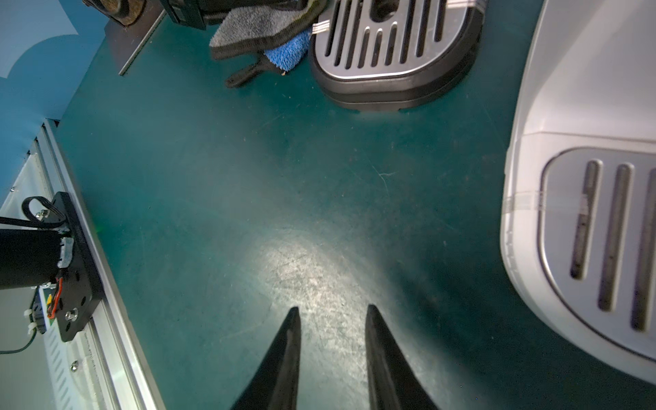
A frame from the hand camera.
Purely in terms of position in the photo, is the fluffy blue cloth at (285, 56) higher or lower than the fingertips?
In the photo, the fluffy blue cloth at (285, 56) appears higher than the fingertips.
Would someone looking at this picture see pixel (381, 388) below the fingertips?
Yes.
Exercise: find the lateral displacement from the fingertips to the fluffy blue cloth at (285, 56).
My estimate is 3.7 cm to the left.
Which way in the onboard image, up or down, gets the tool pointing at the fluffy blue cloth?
The gripper should go up.
